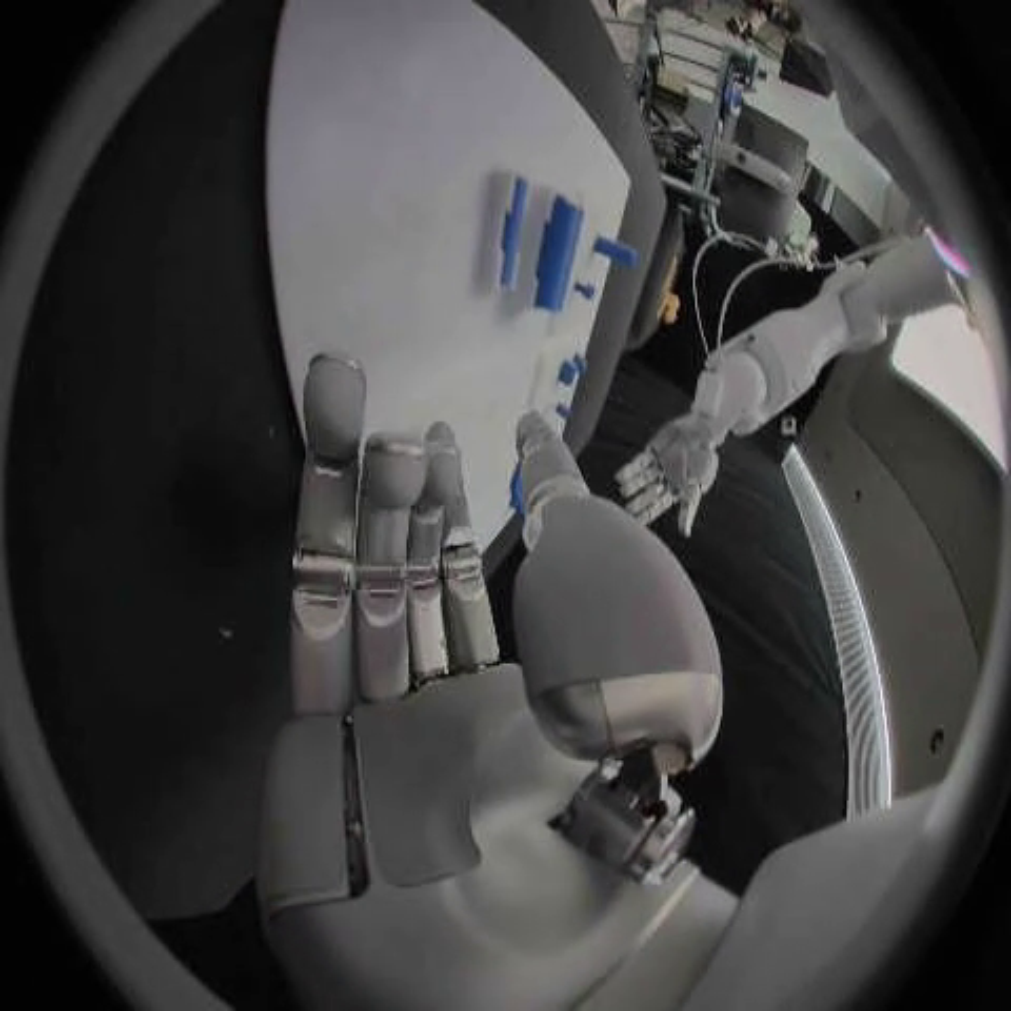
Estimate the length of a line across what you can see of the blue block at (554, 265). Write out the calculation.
Actual size: about 6.0 cm
Edge pixels: (545, 309), (568, 200)
Apparent size = sqrt((568 - 545)^2 + (309 - 200)^2) = 111 px
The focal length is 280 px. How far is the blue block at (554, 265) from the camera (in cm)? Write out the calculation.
Depth = focal length * actual size / apparent size = 280 * 6.0 / 111 = 15.1 cm
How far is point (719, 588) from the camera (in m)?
1.009
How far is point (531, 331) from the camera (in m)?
0.223
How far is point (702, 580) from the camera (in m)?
1.023
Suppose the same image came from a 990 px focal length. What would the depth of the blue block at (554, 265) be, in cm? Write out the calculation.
Depth = focal length * actual size / apparent size = 990 * 6.0 / 111 = 53.5 cm
